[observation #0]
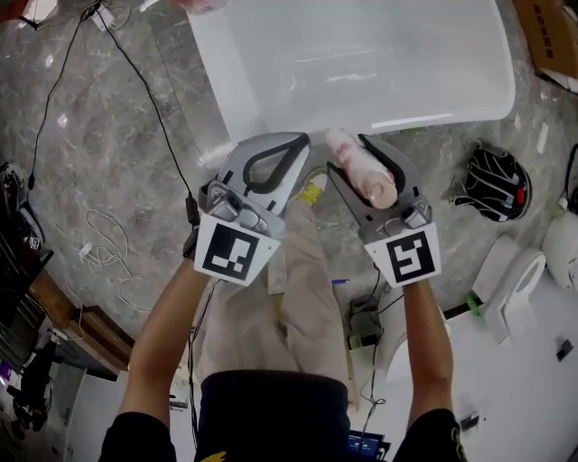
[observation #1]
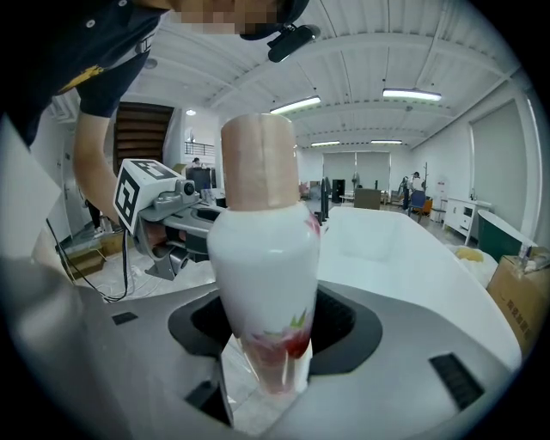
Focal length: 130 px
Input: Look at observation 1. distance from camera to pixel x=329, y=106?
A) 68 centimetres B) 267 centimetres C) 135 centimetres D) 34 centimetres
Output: B) 267 centimetres
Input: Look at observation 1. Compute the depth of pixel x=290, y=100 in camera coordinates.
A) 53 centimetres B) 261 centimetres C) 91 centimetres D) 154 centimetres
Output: B) 261 centimetres
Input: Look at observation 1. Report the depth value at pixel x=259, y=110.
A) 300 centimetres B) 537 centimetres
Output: A) 300 centimetres
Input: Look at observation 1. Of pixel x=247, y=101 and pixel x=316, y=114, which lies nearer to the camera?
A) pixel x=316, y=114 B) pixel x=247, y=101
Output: B) pixel x=247, y=101
